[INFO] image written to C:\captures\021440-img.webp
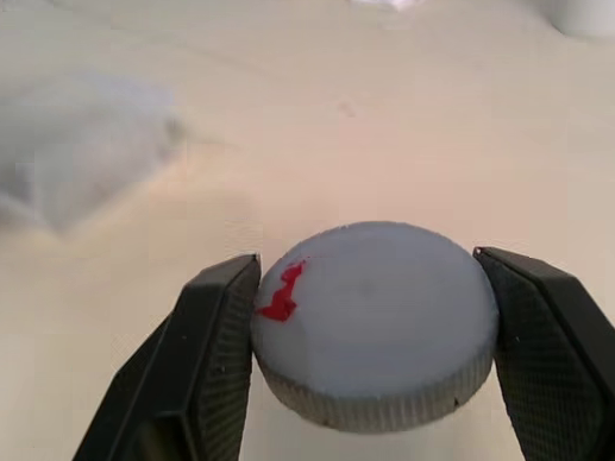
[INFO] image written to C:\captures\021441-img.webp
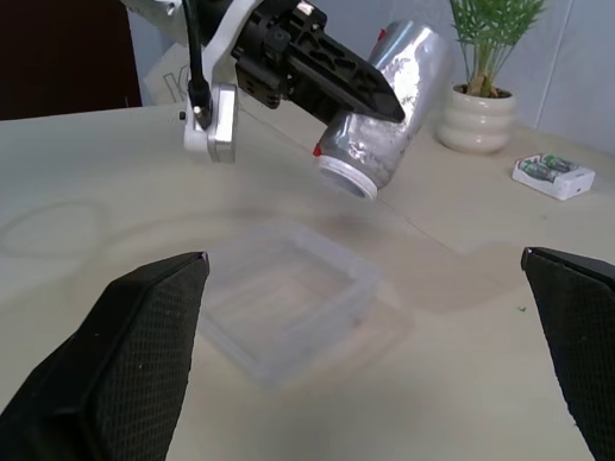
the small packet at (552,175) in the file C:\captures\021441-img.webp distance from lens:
54.8 cm
